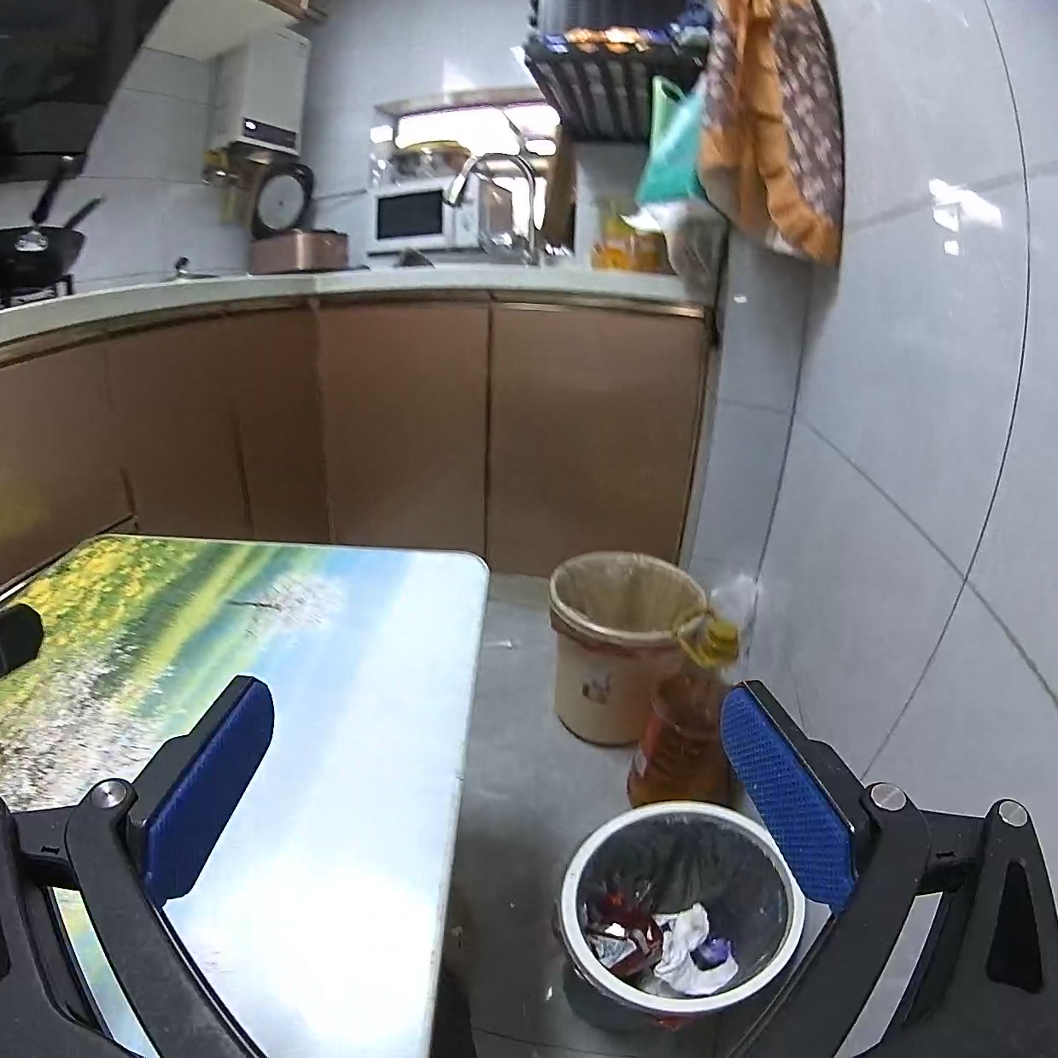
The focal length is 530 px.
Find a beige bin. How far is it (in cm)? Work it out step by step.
Position in the image: (615, 604)
Edges: (571, 730), (641, 554)
Size in the image = √((641 - 571)² + (730 - 554)²) = 189 px
Real size ≈ 35.5 cm
Distance = focal length · real size / size in the image = 530 · 35.5 / 189 = 99.6 cm
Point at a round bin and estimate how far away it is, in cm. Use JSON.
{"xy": [705, 856], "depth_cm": 48.3}
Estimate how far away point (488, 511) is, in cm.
124.0
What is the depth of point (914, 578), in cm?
34.9
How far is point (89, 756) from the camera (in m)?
0.28
